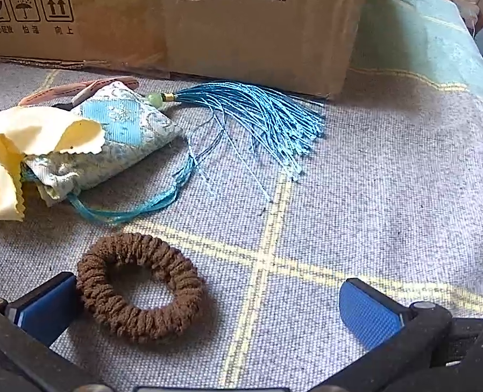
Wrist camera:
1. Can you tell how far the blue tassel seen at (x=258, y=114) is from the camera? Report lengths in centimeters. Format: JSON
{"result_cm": 21.3}
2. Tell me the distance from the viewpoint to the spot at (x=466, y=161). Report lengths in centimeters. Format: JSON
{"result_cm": 20.3}
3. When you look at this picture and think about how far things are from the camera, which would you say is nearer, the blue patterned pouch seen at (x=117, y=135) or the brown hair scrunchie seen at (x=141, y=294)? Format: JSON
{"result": "brown hair scrunchie"}
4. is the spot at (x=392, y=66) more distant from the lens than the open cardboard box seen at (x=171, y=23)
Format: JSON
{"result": true}
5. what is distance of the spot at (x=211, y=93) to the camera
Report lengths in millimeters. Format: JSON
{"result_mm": 217}
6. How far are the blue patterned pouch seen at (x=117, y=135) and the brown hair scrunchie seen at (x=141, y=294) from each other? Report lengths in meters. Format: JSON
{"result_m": 0.073}
